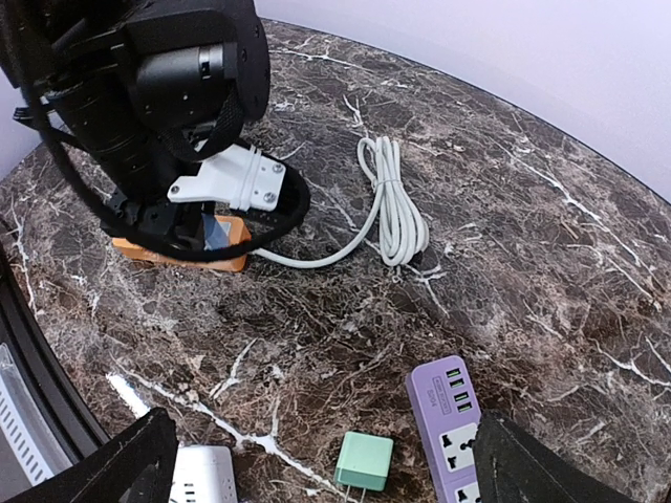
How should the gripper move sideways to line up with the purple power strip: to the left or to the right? Right.
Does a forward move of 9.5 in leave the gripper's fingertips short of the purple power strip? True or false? False.
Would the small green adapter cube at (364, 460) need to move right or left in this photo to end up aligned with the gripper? Left.
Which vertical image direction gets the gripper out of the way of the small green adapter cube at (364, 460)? Up.
